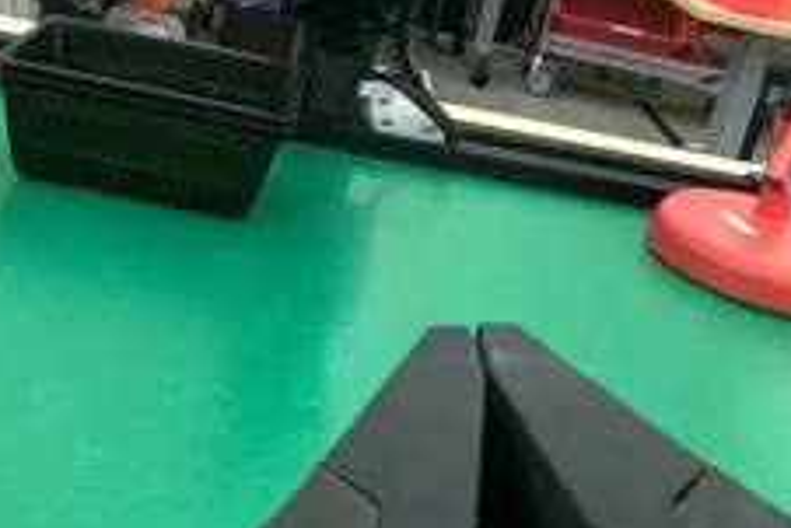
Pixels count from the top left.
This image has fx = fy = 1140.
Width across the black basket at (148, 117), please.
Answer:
13.6 centimetres.
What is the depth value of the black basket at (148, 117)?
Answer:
56.2 centimetres.
